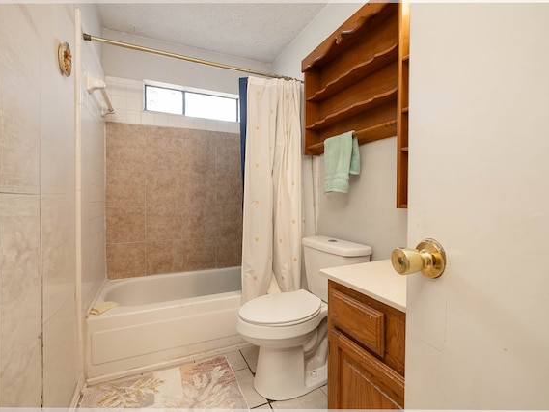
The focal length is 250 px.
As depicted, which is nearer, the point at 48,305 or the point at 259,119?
the point at 48,305

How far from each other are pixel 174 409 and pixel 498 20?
1720mm

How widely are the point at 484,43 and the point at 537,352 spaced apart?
15.5 inches

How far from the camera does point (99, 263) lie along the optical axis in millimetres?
1813

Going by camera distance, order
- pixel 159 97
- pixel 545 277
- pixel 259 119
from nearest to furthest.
pixel 545 277 → pixel 259 119 → pixel 159 97

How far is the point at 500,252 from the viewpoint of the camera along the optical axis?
1.08 feet

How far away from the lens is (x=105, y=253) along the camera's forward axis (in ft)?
6.56

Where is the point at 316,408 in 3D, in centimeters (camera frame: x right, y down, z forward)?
(21, 103, 125)

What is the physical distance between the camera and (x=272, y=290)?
178cm

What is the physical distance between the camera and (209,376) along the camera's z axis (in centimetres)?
144

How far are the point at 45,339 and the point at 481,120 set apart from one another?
136 cm

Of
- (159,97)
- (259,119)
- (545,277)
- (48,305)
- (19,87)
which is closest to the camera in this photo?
(545,277)

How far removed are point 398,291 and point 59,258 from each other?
4.29 feet

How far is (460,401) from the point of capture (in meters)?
0.38

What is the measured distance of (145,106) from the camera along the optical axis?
2175 mm

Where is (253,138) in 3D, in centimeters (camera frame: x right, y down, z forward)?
(-15, -48, 175)

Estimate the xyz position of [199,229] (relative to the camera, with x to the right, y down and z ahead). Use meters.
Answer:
(-0.73, 0.22, 2.35)

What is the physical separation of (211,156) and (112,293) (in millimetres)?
1428

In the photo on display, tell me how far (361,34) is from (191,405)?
2.19 m

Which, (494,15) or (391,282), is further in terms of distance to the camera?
(391,282)

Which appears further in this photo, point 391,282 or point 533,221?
point 391,282

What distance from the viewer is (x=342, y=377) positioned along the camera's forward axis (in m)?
0.93

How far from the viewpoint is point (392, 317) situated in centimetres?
75
